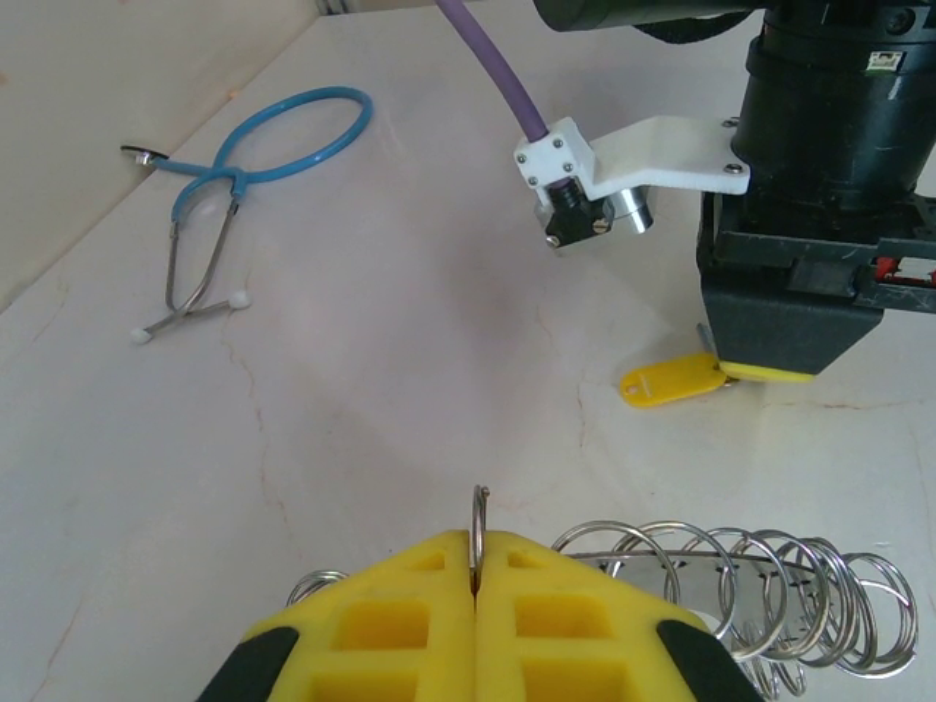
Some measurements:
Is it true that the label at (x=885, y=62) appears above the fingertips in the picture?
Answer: Yes.
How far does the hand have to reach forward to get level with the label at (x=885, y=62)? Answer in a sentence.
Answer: Projected onto the approach axis, the distance from the fingertips to the label at (x=885, y=62) comes to 3.6 inches.
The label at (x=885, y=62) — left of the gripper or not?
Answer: No.
